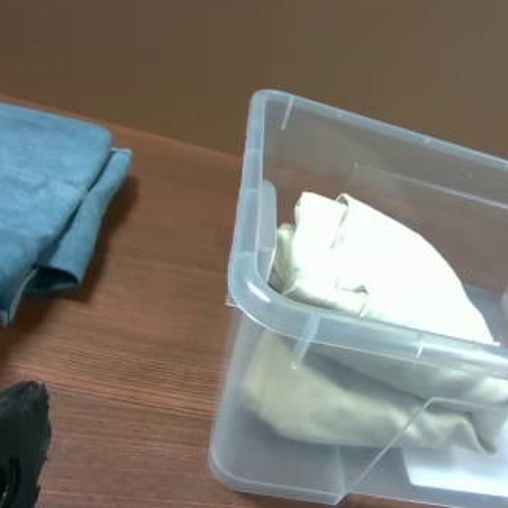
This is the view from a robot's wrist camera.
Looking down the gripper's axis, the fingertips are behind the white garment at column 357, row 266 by 22 cm.
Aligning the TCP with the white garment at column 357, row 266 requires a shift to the right.
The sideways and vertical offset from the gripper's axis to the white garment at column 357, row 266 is 4 cm to the right and 10 cm down.
